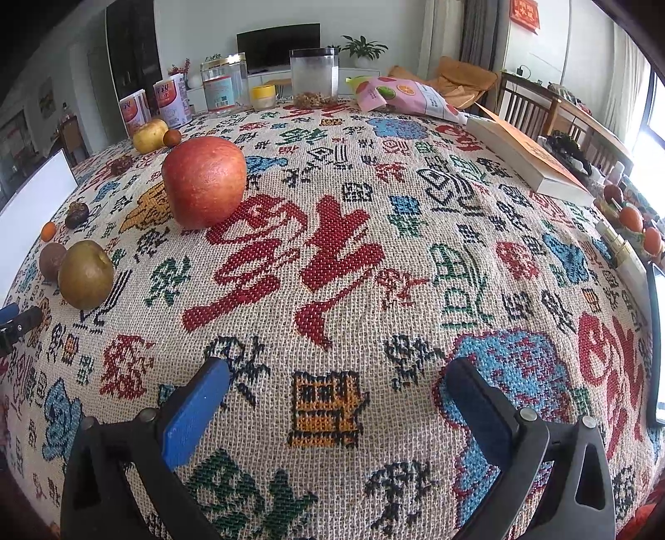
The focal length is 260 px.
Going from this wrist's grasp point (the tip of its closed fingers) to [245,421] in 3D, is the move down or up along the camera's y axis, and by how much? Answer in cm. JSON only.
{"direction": "down", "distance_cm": 2.3}

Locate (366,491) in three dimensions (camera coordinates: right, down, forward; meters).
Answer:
(0.012, 0.082, 0.078)

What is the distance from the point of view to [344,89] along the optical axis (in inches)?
15.90

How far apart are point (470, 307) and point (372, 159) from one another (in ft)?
0.582

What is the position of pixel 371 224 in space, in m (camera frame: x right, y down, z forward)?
(0.024, -0.042, 0.171)

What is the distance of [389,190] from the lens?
0.630 ft

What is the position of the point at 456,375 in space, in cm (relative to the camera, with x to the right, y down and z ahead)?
(5.0, 3.8, 9.5)

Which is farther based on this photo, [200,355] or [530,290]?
[530,290]

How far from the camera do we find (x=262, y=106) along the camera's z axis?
0.372 m

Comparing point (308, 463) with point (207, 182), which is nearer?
point (308, 463)

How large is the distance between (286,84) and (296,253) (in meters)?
2.572

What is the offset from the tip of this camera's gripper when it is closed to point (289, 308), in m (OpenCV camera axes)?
(-0.025, -0.025, 0.001)

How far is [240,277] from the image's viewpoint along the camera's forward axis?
5.66 inches

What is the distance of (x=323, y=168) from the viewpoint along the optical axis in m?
0.218

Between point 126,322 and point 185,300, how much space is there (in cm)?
4.8

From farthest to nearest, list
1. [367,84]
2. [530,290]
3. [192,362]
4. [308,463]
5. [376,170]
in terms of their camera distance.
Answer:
[367,84], [376,170], [530,290], [192,362], [308,463]

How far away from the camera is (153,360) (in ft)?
0.353

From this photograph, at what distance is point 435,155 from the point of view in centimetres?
24.1

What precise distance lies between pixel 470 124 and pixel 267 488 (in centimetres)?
49.5

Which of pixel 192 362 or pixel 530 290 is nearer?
pixel 192 362

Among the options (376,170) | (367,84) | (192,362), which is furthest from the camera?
(367,84)

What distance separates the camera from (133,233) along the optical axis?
0.569 ft

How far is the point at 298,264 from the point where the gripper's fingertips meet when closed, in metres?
0.058

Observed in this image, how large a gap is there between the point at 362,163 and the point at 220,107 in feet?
1.153

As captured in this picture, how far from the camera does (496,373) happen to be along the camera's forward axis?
0.343ft

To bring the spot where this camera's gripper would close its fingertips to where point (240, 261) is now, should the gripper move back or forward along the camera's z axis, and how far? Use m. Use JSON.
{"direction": "forward", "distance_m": 0.021}

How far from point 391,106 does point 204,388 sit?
0.443 m
